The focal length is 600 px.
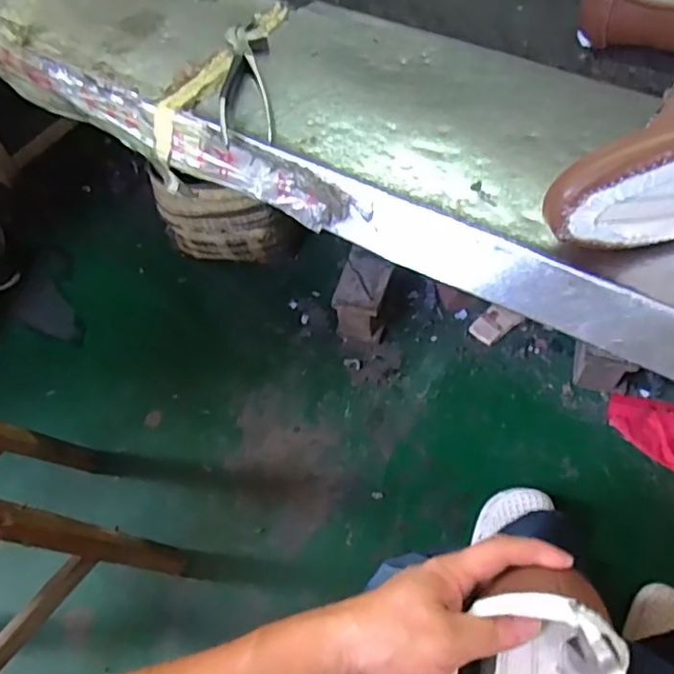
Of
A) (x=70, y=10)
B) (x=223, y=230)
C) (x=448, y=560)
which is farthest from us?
(x=223, y=230)

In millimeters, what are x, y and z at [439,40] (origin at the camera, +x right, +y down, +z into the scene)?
(105, -304, 614)

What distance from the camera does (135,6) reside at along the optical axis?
699 millimetres

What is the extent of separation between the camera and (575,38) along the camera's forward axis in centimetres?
65.4

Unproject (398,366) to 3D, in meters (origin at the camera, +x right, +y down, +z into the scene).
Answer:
(0.123, 0.060, 1.206)

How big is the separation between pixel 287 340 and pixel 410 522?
0.452 m

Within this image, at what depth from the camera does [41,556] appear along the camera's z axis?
1.042 meters

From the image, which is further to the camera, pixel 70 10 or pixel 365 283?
pixel 365 283

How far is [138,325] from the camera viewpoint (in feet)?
4.240

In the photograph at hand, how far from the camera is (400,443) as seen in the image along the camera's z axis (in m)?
1.115

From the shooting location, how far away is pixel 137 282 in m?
1.386

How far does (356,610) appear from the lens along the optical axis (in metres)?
0.355

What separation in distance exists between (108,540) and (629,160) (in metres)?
0.780

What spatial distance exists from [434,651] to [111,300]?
1.173 meters

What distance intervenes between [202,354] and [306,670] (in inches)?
37.44

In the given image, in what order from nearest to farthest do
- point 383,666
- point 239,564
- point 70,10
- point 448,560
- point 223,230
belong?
point 383,666 < point 448,560 < point 70,10 < point 239,564 < point 223,230

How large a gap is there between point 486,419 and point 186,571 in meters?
0.592

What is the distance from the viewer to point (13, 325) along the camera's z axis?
1258mm

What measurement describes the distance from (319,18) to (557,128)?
29.9 cm

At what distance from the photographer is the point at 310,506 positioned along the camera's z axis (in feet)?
3.471

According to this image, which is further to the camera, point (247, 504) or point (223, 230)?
point (223, 230)

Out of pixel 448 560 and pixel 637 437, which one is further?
pixel 637 437

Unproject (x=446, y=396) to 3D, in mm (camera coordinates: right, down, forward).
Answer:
(213, 115, 1165)
